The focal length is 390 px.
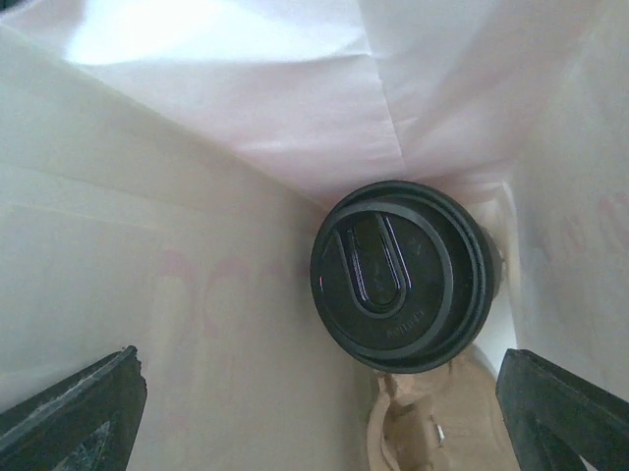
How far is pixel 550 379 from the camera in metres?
0.07

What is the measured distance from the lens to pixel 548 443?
3.11 inches

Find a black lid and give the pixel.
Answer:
[401, 277]

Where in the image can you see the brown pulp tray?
(442, 422)

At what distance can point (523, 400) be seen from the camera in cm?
8.2

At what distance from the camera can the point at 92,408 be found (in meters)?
0.07

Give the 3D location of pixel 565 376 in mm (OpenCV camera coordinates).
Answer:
(51, 28, 76)

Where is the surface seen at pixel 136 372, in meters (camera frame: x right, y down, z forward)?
(-0.042, 0.033, 0.092)

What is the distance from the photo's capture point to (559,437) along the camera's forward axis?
0.07 metres

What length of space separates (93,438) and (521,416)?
93 mm

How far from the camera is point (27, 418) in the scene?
6.3 cm

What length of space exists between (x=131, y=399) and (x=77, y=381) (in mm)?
16

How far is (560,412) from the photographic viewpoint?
70mm

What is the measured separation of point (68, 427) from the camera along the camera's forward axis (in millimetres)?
68
